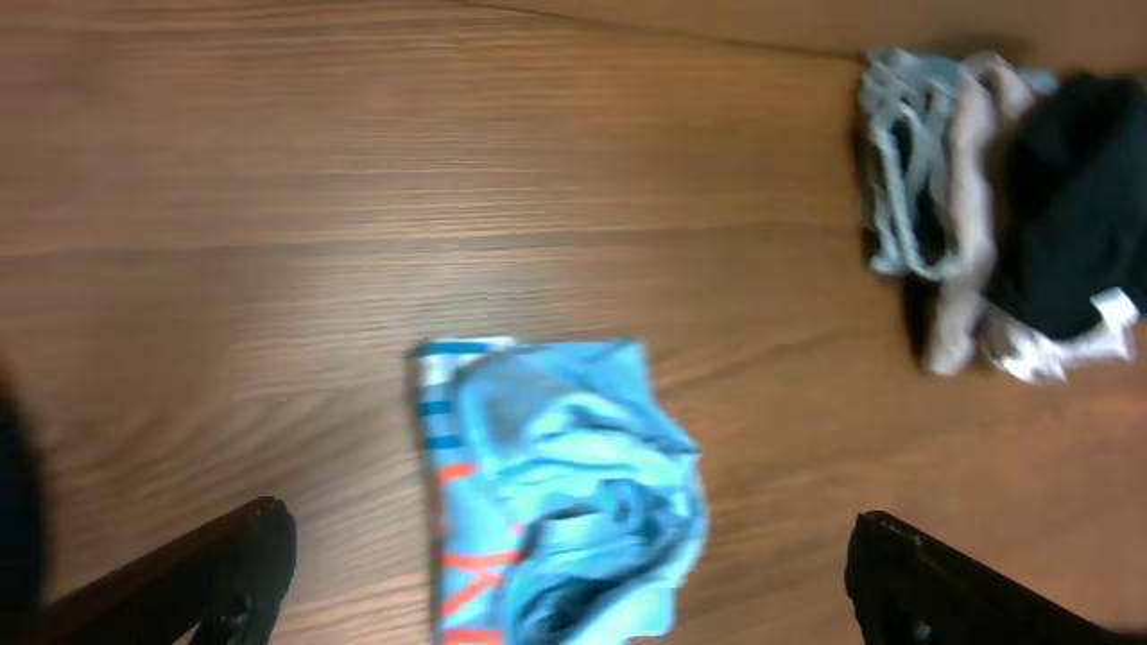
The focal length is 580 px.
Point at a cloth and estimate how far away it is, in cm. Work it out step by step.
Position in the image: (563, 459)
Opposite edges: (441, 497), (697, 481)
Apparent size = sqrt((697 - 441)^2 + (497 - 481)^2) = 256 px
Actual size ≈ 15.8 cm
Depth = focal length * actual size / apparent size = 580 * 15.8 / 256 = 35.8 cm
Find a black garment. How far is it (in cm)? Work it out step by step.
Position in the image: (1072, 253)
Opposite edges: (1067, 83), (1067, 337)
Apparent size = 337 - 83 = 254 px
Actual size ≈ 21.1 cm
Depth = focal length * actual size / apparent size = 580 * 21.1 / 254 = 48.2 cm
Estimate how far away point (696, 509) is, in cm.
36.9
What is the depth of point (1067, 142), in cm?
46.3
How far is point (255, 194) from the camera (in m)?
0.34
